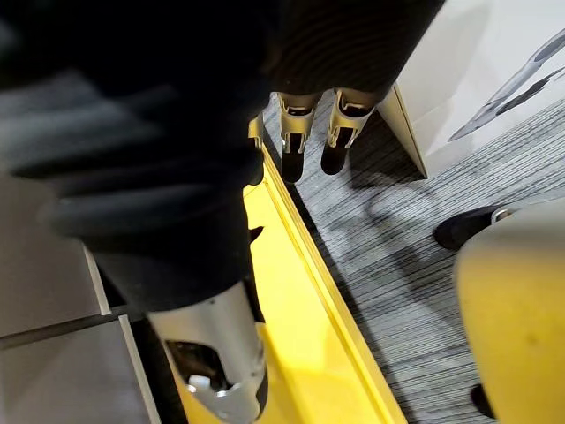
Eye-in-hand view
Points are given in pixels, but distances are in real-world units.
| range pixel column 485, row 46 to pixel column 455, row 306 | 49.7 cm. |
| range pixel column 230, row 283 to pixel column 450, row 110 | 27.9 cm. |
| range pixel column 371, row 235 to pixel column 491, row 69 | 42.5 cm. |
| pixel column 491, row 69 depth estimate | 20.4 cm. |
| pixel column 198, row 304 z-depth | 6.9 cm. |
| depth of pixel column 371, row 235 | 60.0 cm. |
